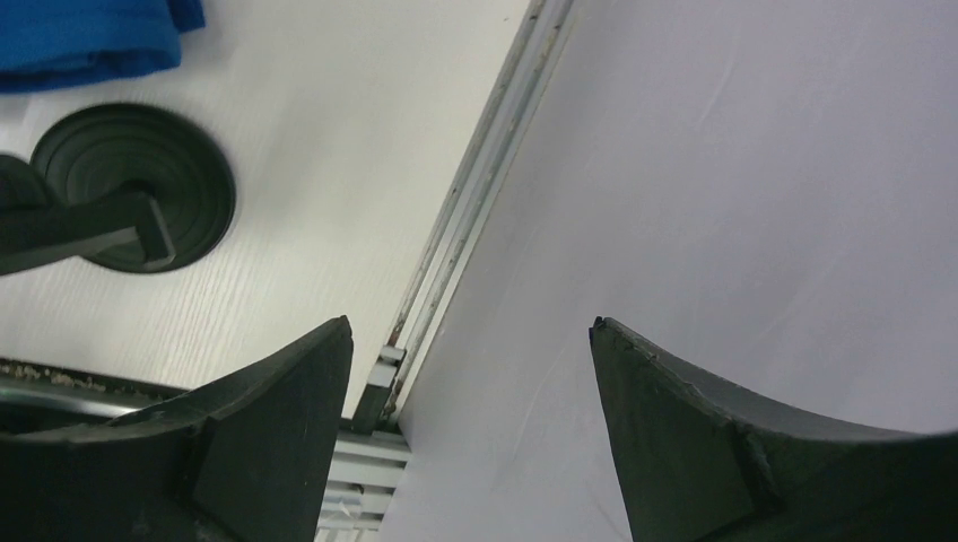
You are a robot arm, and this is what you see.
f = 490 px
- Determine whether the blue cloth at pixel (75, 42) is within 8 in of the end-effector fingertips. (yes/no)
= no
